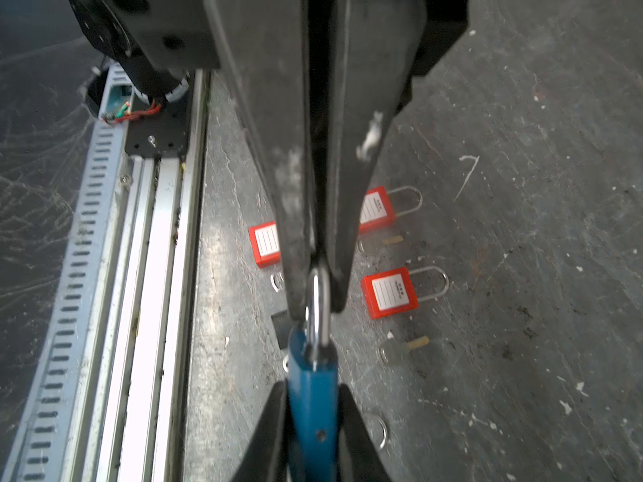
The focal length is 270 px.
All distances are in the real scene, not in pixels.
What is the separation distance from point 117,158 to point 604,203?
0.573m

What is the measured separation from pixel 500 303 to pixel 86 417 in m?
0.409

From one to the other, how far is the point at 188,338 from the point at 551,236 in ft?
1.318

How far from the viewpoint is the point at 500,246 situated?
30.7 centimetres

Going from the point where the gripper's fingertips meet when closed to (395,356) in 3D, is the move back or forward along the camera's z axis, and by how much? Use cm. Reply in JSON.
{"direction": "forward", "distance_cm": 17.2}

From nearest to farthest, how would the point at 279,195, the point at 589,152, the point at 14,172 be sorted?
the point at 279,195 < the point at 14,172 < the point at 589,152

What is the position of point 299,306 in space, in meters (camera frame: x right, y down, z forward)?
(-0.007, 0.018, 0.081)

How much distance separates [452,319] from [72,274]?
39.3 centimetres

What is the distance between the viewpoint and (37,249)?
27.7cm

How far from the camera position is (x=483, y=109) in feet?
1.190

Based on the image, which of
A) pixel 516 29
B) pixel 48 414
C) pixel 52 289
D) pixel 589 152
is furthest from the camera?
pixel 516 29

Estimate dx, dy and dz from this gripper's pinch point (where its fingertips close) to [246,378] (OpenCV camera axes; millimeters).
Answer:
(-67, 71, 160)

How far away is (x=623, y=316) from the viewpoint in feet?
0.952

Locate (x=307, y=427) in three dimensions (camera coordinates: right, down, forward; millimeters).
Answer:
(-4, 45, 70)

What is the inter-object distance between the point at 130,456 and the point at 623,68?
2.381ft

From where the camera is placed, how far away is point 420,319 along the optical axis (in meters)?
0.279

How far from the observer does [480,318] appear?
0.926ft

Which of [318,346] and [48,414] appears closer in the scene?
[318,346]

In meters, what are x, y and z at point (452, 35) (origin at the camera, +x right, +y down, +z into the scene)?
(0.042, -0.062, 0.089)

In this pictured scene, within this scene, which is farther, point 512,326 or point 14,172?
point 14,172

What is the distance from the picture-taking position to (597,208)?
326 millimetres

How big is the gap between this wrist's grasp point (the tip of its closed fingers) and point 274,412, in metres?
0.024

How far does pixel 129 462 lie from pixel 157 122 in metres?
0.333

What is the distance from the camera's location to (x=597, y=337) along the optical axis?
0.282 metres

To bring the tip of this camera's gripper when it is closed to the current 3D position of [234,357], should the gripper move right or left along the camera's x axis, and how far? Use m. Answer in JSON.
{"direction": "left", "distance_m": 0.080}

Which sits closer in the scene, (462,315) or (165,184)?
(462,315)

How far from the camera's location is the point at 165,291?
0.900 feet
